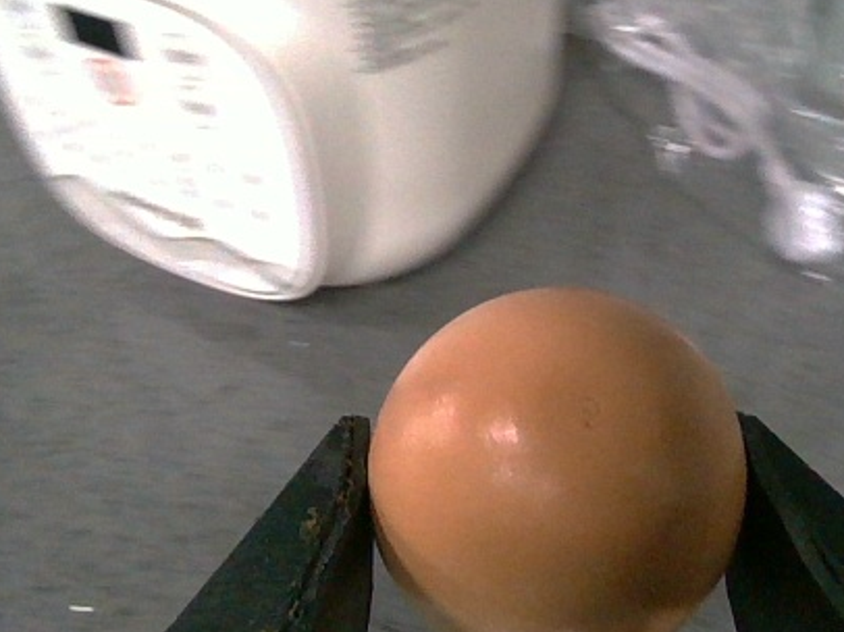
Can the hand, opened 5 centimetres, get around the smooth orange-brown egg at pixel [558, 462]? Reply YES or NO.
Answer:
YES.
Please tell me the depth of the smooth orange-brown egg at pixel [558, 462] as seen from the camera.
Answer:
7.7 centimetres or so.
